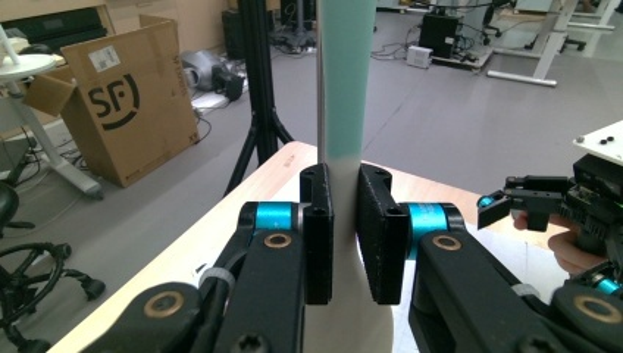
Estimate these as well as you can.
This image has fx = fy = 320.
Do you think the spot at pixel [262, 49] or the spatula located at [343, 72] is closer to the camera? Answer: spatula located at [343, 72]
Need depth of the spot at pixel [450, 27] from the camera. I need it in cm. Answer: 284.3
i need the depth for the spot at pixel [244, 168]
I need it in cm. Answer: 139.9
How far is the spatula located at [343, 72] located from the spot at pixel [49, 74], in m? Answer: 1.716
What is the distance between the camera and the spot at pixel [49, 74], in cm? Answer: 132.8
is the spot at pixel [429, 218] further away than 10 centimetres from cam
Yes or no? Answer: no
